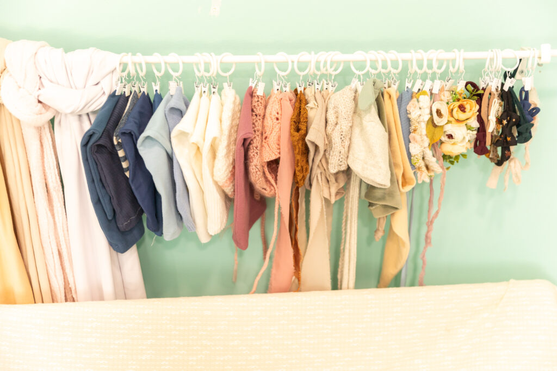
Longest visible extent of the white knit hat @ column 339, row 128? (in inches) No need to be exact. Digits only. 6
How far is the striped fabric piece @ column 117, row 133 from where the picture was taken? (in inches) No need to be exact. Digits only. 26
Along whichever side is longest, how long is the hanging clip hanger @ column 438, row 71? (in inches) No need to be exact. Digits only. 3
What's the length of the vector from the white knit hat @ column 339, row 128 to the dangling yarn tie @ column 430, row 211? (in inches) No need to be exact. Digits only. 12
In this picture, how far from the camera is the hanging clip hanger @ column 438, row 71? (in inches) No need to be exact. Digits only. 28
